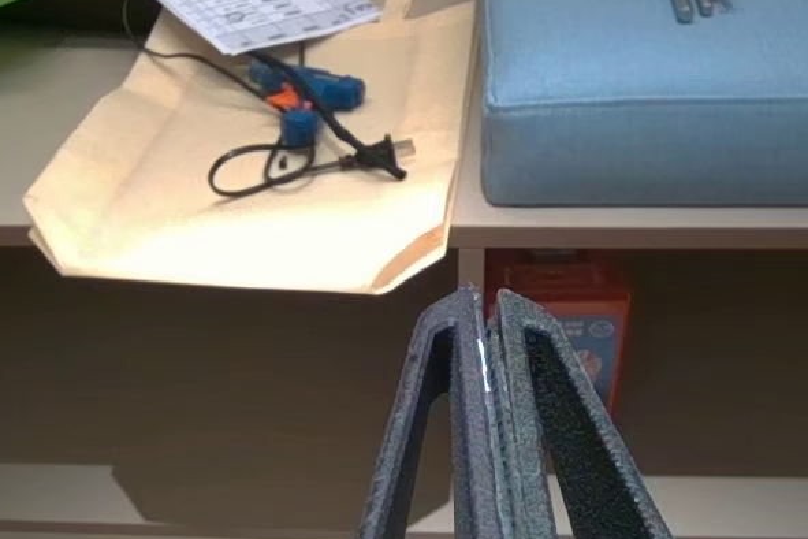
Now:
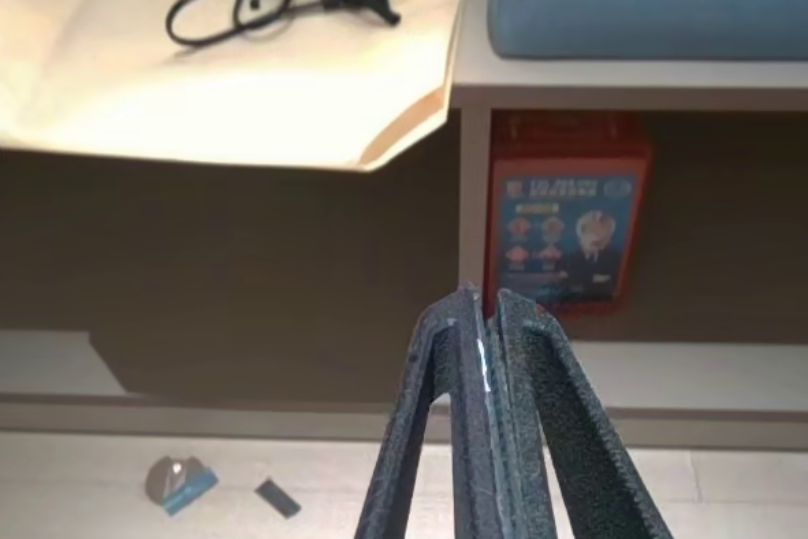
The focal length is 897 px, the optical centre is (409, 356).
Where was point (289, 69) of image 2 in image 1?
[311, 213]
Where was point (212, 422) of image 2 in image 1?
out of view
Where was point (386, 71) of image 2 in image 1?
[393, 214]
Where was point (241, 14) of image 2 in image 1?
[271, 171]
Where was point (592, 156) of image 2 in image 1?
[578, 300]
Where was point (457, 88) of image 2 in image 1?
[454, 229]
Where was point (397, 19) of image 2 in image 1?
[403, 175]
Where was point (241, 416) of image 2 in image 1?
out of view
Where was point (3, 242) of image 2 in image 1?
[38, 385]
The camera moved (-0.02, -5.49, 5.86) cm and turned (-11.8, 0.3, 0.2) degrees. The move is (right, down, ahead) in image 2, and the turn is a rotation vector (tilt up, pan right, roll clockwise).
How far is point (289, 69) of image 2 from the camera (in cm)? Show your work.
Same point in image 1: (311, 213)
Lens distortion: small
With the camera's turn undone = (311, 213) rotated by (11.8, -0.3, -0.2) degrees = (300, 14)
Parallax in y = 14 − 69 = -55 px
Pixels from centre = 14 − 356 = -342 px
Depth = (focal length × move down − pixels from centre × move ahead) / parallax = (897 × (-5.49) − (-342) × 5.86) / (-55) = (-4924.53 − (-2004.12)) / (-55) = -2920.41 / (-55) = 53.1 cm
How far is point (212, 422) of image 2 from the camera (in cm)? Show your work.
Same point in image 1: out of view, so can't triangulate
Estimated depth ≈ 86.1 cm
